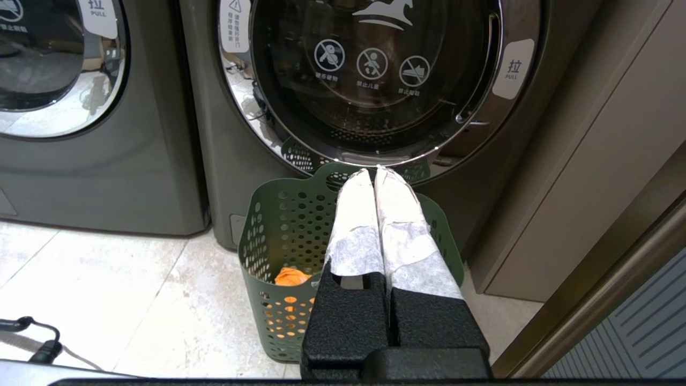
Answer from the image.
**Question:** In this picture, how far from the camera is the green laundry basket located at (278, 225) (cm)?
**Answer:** 76 cm.

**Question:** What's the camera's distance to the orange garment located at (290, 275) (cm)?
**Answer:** 81 cm.

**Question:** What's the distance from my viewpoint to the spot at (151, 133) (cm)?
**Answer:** 73 cm.

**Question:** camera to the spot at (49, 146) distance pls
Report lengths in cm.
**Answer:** 74 cm.

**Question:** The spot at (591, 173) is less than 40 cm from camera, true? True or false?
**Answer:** False.

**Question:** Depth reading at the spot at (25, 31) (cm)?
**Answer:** 61 cm.

